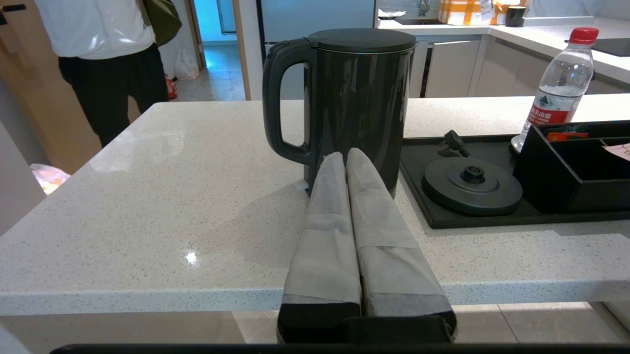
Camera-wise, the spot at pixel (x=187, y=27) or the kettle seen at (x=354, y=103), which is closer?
The kettle seen at (x=354, y=103) is nearer the lens.
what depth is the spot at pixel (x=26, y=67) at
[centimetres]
Roughly 170.5 cm from the viewpoint.
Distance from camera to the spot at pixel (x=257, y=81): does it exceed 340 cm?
nope
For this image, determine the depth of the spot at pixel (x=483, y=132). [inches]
Looks like 27.2 in.
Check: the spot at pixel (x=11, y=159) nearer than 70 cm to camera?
nope
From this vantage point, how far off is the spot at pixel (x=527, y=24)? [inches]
Roughly 76.2 in from the viewpoint.
